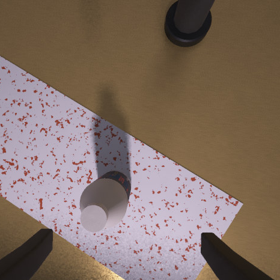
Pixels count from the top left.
Is the bottle at a distance of less than 60 millimetres from the tips of the gripper fingers? Answer: nope
